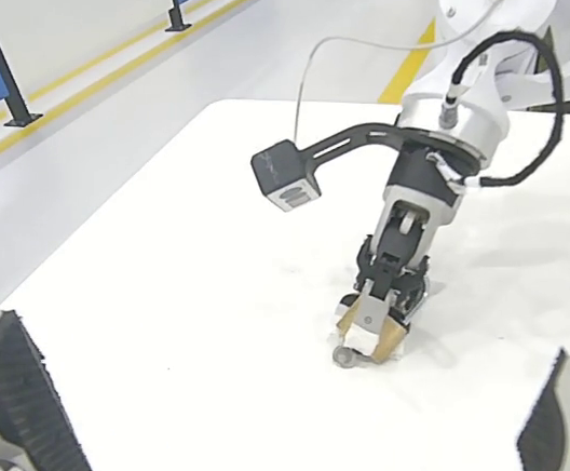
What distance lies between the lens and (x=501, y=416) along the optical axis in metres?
0.332

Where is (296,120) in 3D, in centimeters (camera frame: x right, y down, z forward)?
(1.6, -15.6, 75.1)

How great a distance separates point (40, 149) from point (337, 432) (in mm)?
2315

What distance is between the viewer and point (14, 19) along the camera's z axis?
2497 mm

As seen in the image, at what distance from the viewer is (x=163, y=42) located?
3.338 meters

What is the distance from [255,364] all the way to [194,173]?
1.087 ft

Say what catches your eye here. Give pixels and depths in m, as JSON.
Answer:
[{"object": "padlock", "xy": [372, 335], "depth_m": 0.366}]

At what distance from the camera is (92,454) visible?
34.3 centimetres

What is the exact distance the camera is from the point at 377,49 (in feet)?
9.822

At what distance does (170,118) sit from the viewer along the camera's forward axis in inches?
97.21

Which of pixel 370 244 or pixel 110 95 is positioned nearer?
pixel 370 244

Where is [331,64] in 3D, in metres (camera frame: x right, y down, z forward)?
(0.247, -0.880, 2.871)

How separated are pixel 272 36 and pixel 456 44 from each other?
3130 millimetres

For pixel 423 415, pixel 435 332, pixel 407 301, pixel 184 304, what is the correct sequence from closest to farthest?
pixel 423 415 < pixel 407 301 < pixel 435 332 < pixel 184 304

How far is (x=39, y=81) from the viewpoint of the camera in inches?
105.37

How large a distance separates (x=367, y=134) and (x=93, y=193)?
178.0cm

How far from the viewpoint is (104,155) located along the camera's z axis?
7.321ft

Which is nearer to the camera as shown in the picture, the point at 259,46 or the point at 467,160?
the point at 467,160
